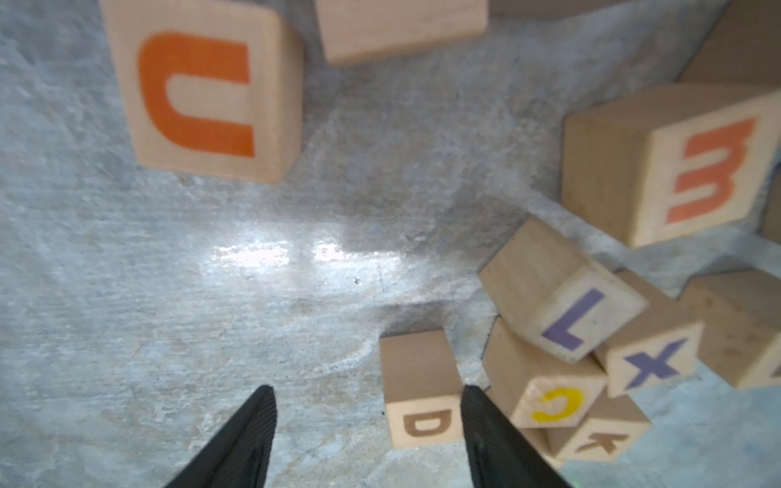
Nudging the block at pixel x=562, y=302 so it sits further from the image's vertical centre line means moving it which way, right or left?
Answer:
Right
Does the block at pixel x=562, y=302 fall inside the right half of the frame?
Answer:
Yes
